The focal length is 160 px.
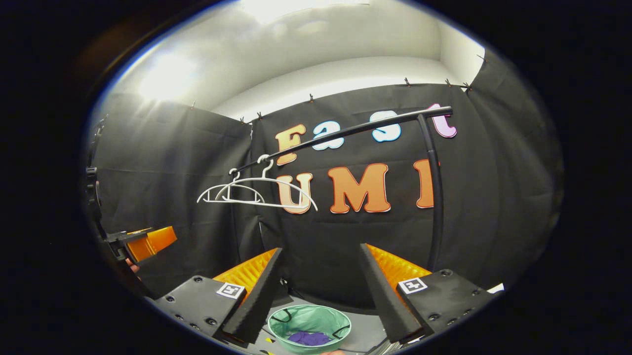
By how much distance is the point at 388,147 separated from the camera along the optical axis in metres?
0.87

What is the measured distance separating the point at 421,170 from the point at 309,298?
59.60 inches

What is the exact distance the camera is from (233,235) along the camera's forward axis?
3.599ft

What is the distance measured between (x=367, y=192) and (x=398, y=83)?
3.150ft

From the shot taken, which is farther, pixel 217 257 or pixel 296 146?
pixel 217 257

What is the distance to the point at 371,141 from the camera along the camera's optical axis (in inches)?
36.24

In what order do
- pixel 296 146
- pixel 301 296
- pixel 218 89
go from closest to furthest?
pixel 296 146
pixel 301 296
pixel 218 89

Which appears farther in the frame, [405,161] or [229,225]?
[229,225]

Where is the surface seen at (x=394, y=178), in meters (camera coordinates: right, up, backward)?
(0.448, 0.016, -0.845)

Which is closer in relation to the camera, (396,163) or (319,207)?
(396,163)

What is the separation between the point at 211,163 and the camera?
1.06 m

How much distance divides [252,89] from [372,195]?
267.8cm

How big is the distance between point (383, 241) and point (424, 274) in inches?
35.67

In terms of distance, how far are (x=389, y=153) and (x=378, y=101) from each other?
1.449 feet

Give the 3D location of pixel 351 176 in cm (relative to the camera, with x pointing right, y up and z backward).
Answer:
(21.0, 3.1, -96.1)

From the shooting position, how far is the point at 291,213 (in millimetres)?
1183

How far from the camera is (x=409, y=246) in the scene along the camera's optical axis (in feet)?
2.52

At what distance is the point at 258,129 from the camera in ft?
4.64

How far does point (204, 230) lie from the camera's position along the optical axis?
0.90m

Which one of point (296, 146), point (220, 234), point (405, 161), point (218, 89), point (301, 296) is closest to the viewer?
point (296, 146)

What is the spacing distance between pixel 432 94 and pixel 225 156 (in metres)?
1.72

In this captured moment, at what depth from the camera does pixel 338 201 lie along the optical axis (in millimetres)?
992

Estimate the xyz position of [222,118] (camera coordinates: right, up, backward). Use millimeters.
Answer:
(-882, 662, -1173)
